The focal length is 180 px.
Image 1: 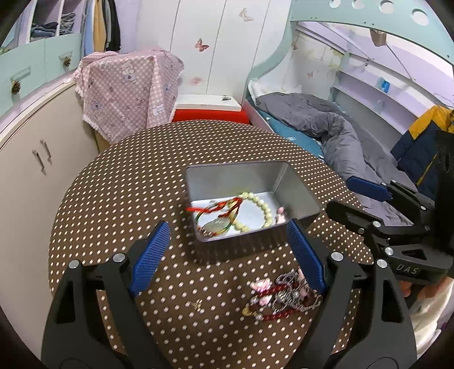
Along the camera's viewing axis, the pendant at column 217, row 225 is 21.2 cm out.
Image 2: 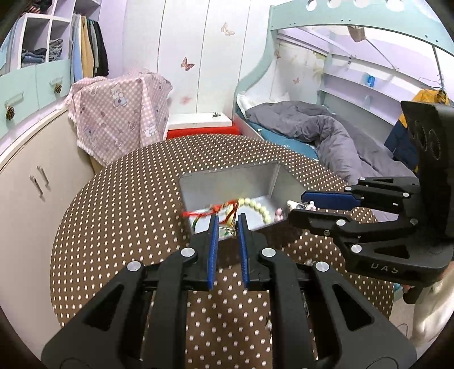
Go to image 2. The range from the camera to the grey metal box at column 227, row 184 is 23.1 cm.
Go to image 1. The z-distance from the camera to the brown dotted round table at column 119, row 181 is 24.1 cm.
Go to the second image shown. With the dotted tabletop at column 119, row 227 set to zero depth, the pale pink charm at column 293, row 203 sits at -3.9 cm.
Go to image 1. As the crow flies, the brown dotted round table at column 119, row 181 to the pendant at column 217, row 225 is 17.0 cm.
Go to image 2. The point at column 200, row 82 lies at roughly 146.6 cm from the camera.
